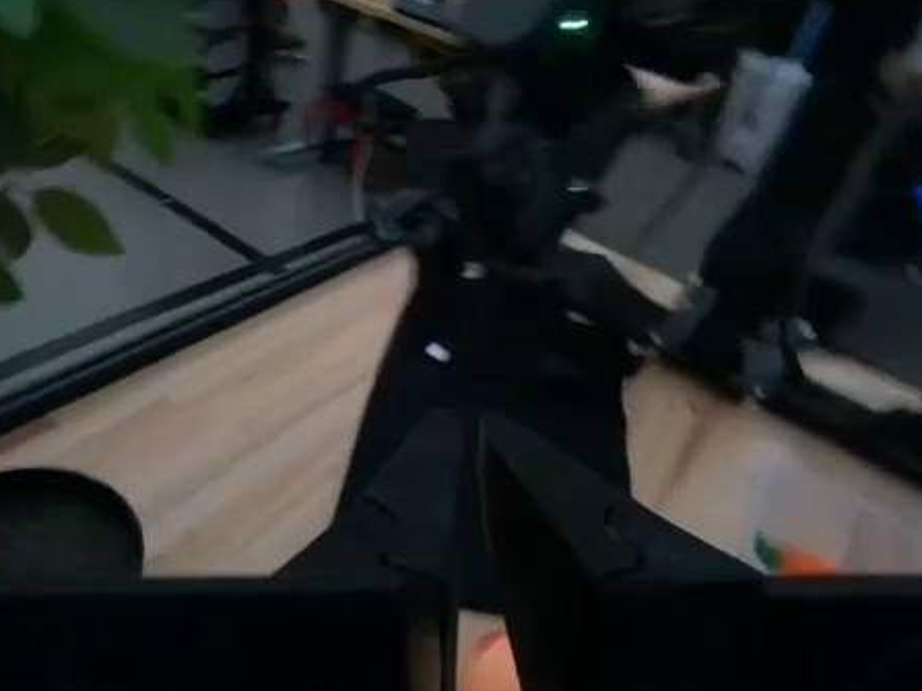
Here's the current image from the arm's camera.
**In gripper-forward terms, how far away is the orange ball from the tips?**
179 mm

**Please tell me if, in the camera image, the end effector must shift up or down to be aimed at the orange ball.**
down

**sideways offset the orange ball vs gripper**
right by 33 mm

